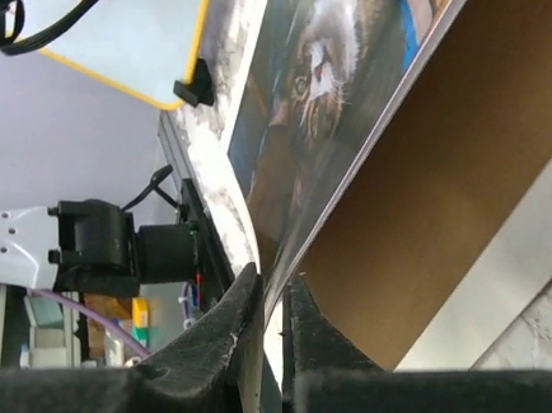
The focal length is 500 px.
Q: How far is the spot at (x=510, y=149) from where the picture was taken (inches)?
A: 6.5 in.
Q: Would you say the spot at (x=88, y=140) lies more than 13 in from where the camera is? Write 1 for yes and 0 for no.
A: 1
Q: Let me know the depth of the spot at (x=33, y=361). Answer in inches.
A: 91.2 in.
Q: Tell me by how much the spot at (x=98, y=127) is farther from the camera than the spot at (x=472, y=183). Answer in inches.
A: 22.0 in.
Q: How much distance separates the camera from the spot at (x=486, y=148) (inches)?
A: 6.9 in.
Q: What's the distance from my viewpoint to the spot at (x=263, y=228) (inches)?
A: 14.6 in.
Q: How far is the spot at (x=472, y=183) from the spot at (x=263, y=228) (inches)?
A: 8.2 in.
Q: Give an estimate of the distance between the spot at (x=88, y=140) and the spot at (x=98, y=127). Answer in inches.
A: 1.0 in.
